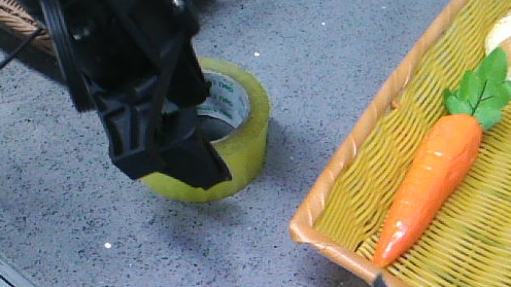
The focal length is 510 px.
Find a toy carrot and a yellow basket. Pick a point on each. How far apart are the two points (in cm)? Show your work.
Toy carrot: pixel (446, 152), depth ≈ 36.0 cm
Yellow basket: pixel (483, 276), depth ≈ 34.2 cm
Offset across the image ≈ 8.6 cm
Depth offset = 36.0 − 34.2 = 1.8 cm
Distance = √(offset across the image² + depth offset²) = √(8.6² + 1.8²) = 8.8 cm
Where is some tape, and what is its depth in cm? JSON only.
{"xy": [238, 101], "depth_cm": 40.0}
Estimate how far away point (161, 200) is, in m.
0.384
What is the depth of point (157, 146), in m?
0.263
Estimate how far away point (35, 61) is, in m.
0.476
